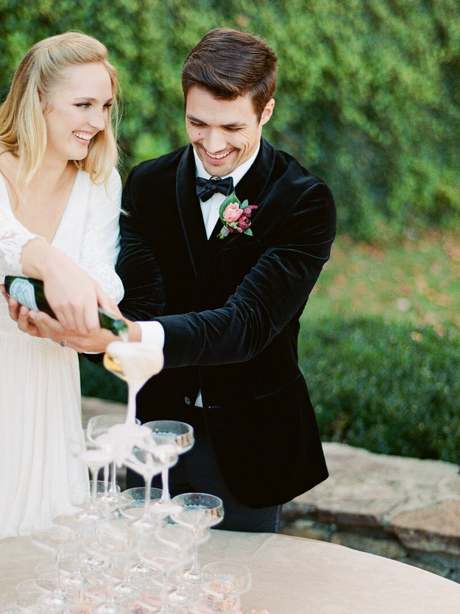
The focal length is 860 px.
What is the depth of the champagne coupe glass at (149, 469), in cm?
152.0
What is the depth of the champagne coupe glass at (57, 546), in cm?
159.0
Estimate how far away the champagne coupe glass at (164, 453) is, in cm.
161.8
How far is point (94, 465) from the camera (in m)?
1.502
